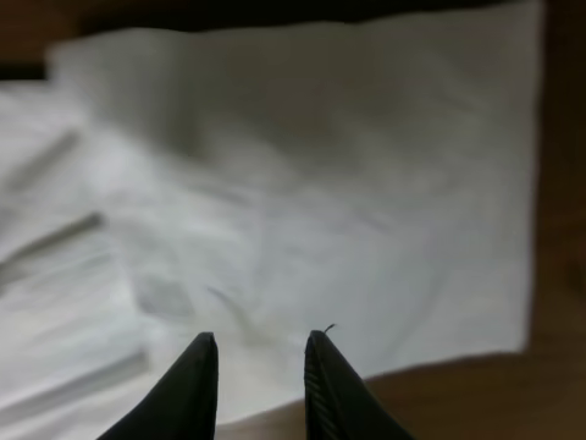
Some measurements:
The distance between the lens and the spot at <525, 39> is 7.6 in.
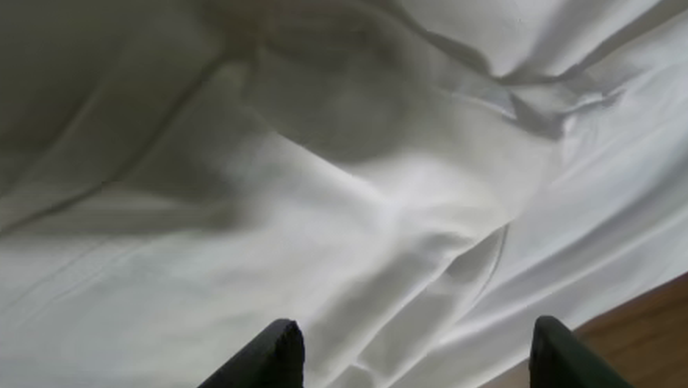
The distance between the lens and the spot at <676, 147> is 6.7 in.
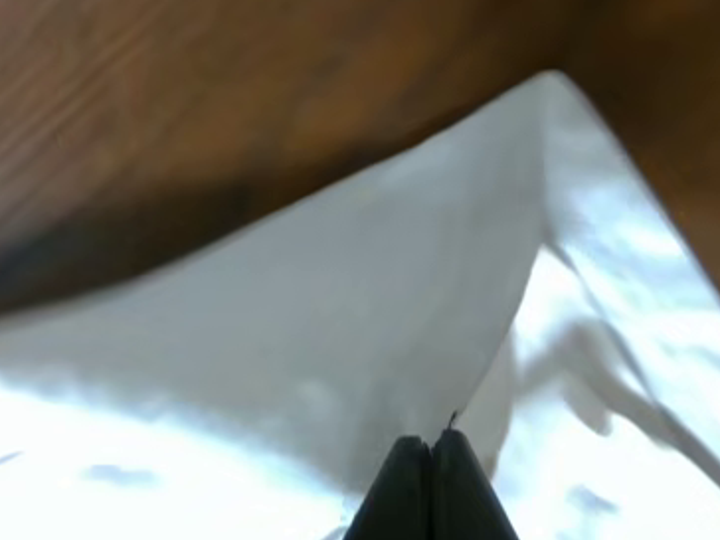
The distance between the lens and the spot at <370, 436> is 7.7 in.
